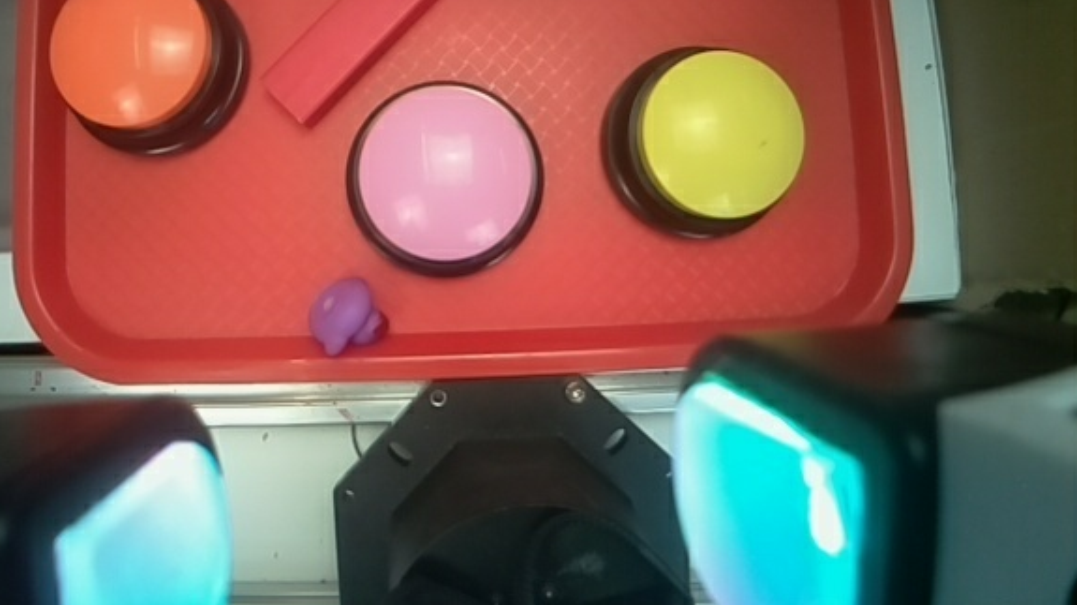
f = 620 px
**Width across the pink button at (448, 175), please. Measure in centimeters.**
8.0 centimeters

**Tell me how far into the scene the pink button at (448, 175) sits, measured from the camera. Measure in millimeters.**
255 millimeters

